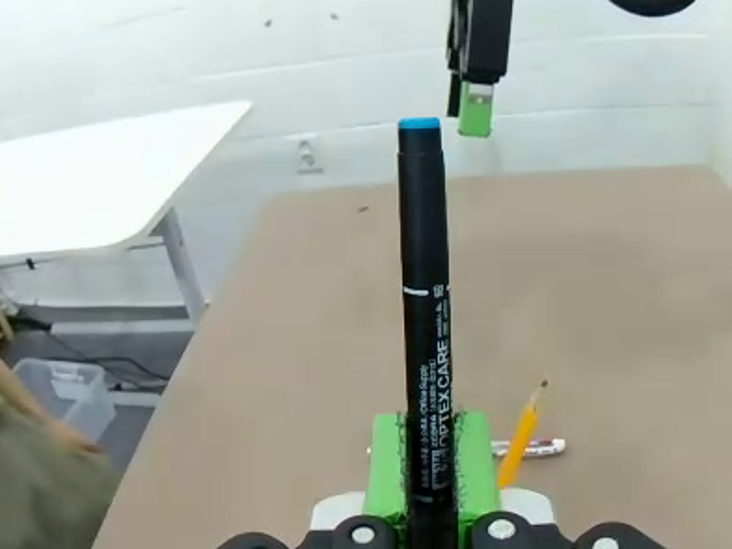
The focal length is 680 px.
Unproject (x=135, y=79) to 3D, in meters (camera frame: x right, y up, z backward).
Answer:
(-0.681, 0.569, -1.849)

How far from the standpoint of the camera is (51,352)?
2.08 m

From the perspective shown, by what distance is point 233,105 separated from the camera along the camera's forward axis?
4.262 ft

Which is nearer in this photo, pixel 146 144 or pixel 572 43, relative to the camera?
pixel 146 144

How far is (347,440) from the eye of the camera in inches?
19.55

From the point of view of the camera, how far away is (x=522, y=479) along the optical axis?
1.432 feet

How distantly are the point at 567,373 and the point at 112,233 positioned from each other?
0.64 m

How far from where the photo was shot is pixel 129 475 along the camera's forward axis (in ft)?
1.62

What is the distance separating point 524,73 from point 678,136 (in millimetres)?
453

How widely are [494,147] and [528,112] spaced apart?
134mm

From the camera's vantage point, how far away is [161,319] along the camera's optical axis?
2145mm

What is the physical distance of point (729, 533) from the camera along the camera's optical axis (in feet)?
1.19

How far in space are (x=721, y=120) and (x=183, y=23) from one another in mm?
1490

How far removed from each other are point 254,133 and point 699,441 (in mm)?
1651

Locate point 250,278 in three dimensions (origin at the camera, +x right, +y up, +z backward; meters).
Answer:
(-0.122, -0.004, -0.707)

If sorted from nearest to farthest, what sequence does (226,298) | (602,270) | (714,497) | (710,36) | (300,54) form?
(714,497)
(602,270)
(226,298)
(710,36)
(300,54)

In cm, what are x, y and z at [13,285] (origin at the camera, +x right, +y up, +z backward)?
(-131.1, -4.1, -228.3)

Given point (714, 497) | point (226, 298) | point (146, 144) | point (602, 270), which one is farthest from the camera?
point (146, 144)

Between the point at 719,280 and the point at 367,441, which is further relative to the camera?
the point at 719,280

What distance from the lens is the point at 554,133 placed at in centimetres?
170.3

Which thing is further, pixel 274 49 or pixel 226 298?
pixel 274 49

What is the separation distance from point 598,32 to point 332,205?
3.562ft

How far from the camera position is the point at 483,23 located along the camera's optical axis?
0.41 meters
